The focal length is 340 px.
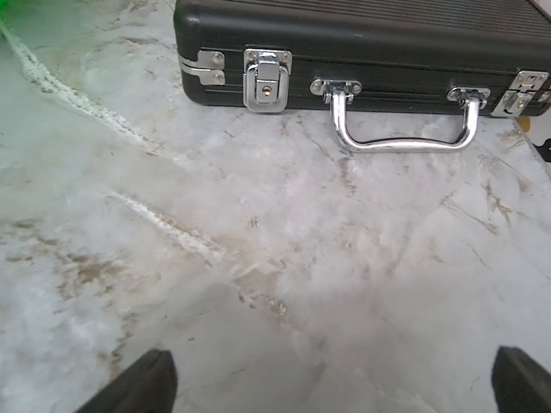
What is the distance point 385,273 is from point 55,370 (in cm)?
14.6

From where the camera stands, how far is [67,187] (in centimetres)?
19.7

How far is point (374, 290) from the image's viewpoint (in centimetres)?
17.4

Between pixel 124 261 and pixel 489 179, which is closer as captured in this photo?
pixel 124 261

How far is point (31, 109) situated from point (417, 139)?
0.789ft

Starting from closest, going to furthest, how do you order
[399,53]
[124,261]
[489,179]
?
[124,261]
[399,53]
[489,179]

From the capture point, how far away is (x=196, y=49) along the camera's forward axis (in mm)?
194

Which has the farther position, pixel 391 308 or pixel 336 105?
pixel 336 105

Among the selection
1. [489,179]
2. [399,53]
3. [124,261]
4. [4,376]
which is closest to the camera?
[4,376]

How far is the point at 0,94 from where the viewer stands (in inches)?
9.04

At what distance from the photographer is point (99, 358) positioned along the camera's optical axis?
0.155 m

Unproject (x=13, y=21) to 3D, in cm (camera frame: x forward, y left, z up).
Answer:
(27.0, 18.3, 12.6)

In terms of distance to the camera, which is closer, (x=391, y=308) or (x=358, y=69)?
(x=391, y=308)

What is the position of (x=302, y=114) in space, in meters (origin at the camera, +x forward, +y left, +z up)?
(0.240, -0.021, 0.062)

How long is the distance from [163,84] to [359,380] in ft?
0.692

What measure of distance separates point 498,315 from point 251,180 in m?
0.155

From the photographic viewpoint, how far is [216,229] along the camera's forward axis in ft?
0.617

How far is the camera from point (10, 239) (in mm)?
180

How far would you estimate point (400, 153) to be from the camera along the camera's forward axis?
22.7 centimetres

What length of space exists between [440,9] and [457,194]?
127 millimetres

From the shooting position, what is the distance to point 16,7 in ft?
0.916

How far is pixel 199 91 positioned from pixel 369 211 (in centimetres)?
12.6

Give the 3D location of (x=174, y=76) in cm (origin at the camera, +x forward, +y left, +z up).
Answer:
(25.1, 6.9, 8.8)
